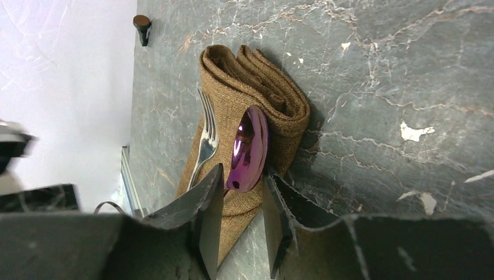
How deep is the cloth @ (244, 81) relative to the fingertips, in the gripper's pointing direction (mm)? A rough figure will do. The approach depth from the fingertips to the cloth is about 40 mm.
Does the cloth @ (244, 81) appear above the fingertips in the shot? Yes.
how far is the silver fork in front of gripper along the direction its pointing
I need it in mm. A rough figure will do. The approach-axis offset between the TCP and the silver fork is 38 mm.
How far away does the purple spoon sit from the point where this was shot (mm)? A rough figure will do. The scene depth at the purple spoon is 131 mm.
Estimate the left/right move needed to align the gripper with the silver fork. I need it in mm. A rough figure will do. For the fingers to line up with the silver fork, the hand should shift 25 mm left.
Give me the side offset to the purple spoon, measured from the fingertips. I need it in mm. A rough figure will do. The lateral move that lines the hand up with the purple spoon is 4 mm right.
